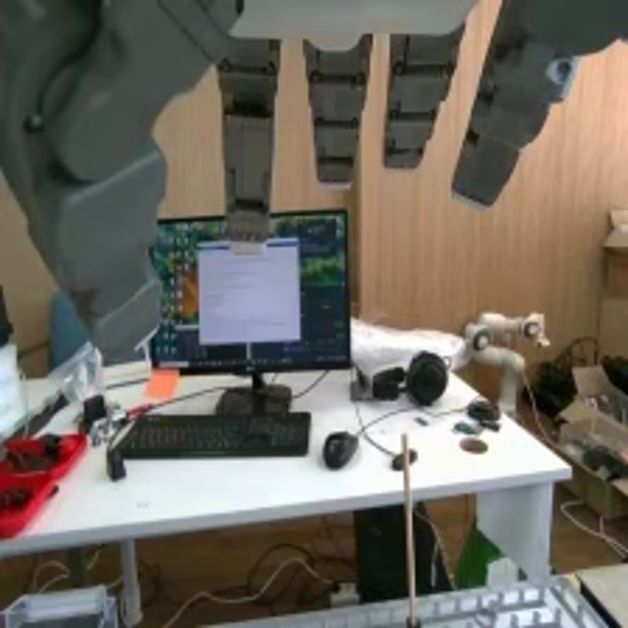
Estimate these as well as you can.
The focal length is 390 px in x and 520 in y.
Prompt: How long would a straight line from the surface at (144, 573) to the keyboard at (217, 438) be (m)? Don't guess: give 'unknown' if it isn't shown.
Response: 1.109

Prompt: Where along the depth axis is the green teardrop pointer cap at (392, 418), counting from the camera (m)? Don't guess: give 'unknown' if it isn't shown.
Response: unknown

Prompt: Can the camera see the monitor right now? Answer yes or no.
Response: yes

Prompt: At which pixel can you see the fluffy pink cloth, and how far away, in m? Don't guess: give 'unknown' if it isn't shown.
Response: unknown

